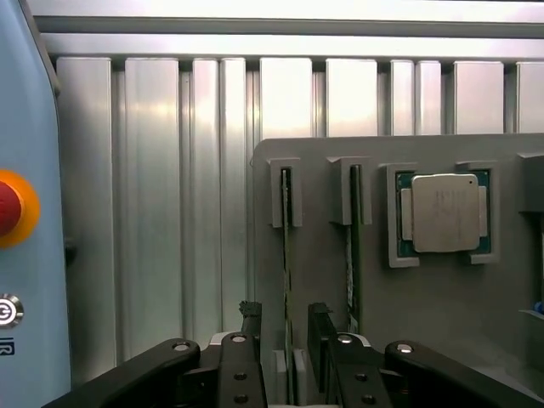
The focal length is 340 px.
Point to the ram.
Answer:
(286, 255)

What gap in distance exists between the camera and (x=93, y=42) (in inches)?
7.65

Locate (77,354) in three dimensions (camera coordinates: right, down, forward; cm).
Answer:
(-11.6, 8.8, 19.9)

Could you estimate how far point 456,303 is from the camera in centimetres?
19.9

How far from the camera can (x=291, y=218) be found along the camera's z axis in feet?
0.572

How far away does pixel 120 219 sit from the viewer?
0.656 ft

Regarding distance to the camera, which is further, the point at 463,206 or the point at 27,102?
the point at 463,206

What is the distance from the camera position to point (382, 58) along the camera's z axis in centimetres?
20.3

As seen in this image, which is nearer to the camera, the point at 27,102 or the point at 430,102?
the point at 27,102

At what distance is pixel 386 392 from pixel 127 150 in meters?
0.182

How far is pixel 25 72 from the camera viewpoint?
15.7 cm

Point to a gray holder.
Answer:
(425, 340)

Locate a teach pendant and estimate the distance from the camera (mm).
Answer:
(34,212), 157 mm

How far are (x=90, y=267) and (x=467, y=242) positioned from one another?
0.217 meters

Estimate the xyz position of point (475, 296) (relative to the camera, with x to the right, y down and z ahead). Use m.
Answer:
(0.123, 0.053, 0.199)

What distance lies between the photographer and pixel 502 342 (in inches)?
7.92

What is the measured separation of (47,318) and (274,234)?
0.123 metres

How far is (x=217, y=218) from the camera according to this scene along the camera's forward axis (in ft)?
0.661

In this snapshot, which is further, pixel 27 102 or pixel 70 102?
pixel 70 102

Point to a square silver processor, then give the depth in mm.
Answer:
(444,212), 184 mm

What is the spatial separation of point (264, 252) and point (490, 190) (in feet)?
0.437
